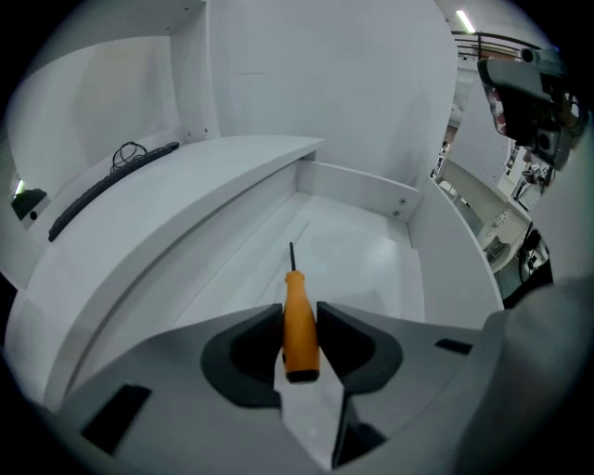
the point at 249,146 depth (from camera) - 8.2 inches
Euclidean distance the open drawer at 367,263 to the screwdriver at 300,327 - 5.4 inches
estimated depth of the open drawer at 367,263 - 7.1 inches
the point at 238,298 depth value - 5.9 inches
